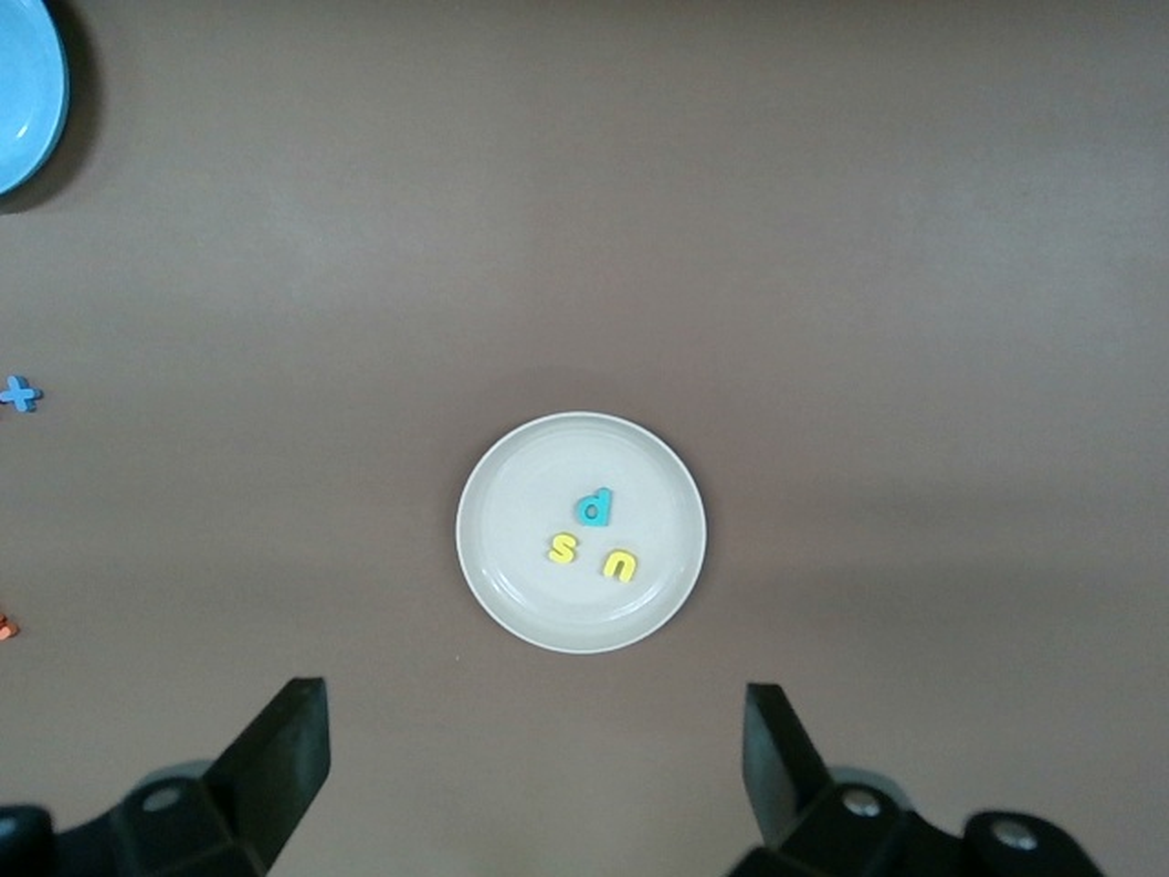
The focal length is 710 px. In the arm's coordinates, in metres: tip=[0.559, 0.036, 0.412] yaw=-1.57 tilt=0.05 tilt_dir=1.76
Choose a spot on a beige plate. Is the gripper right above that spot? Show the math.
Beige plate: at (521, 479)
Spot straight below the gripper: (597, 451)
Error right in the image: about -0.062 m
Error up in the image: about -0.022 m
Image right, in the arm's axes = (cos(yaw), sin(yaw)) = (cos(-1.57), sin(-1.57)) = (0.001, -1.000)
Image up, in the arm's axes = (-sin(yaw), cos(yaw)) = (1.000, 0.001)
Move = error right * image right + error up * image up = -0.062 * (0.001, -1.000) + (-0.022) * (1.000, 0.001) = (-0.022, 0.062) m
Target = tip + move = (0.559, 0.036) + (-0.022, 0.062) = (0.537, 0.098) m
Length of the move = sqrt((-0.022)^2 + 0.062^2) = 0.066 m
Lined up (within 0.02 m)? 0.066 >= 0.02, so no
